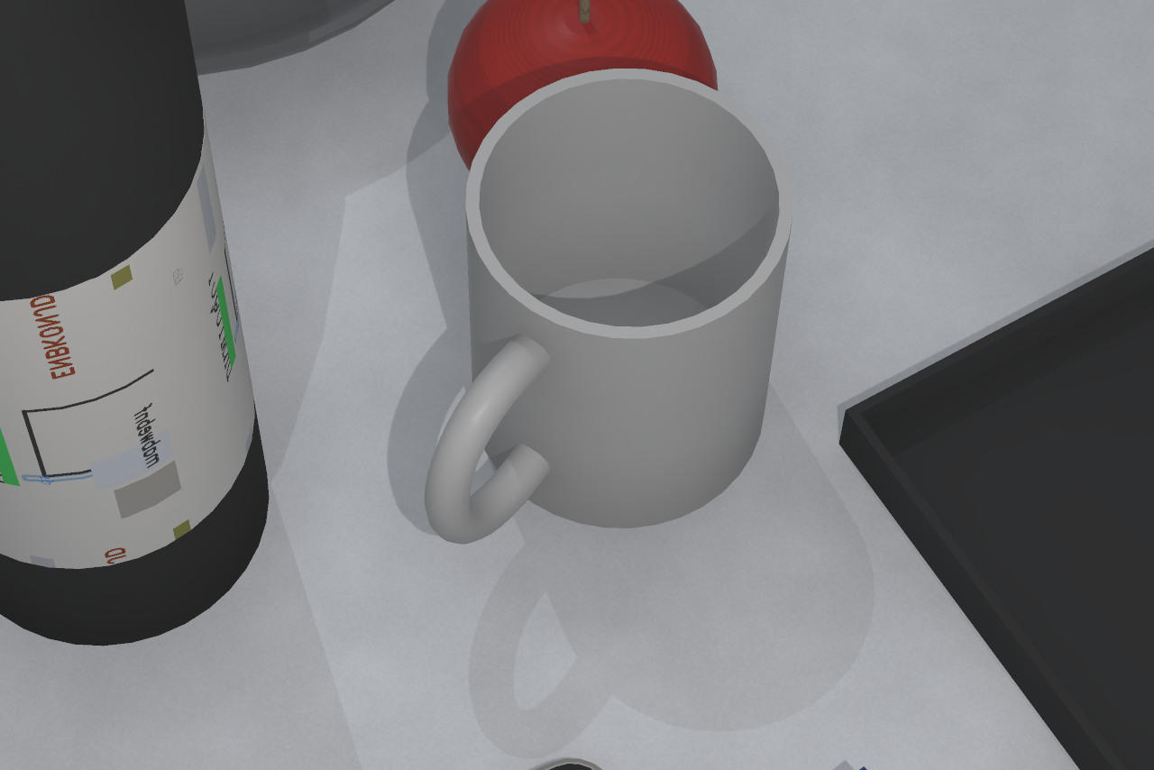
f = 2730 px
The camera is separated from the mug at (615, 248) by 0.676 m.
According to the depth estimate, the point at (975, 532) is 0.653 m from the camera.
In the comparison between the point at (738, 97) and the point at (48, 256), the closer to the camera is the point at (48, 256).
